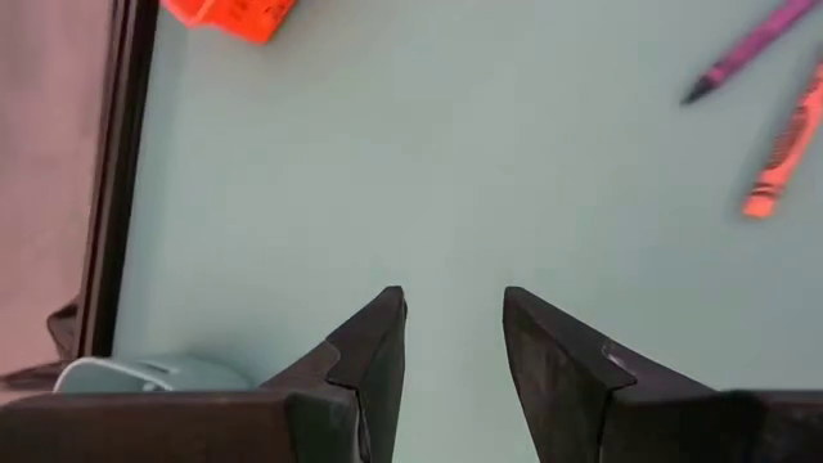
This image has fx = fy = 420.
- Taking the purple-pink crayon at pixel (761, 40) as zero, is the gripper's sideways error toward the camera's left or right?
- left
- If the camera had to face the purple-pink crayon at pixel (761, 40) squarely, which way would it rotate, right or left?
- right
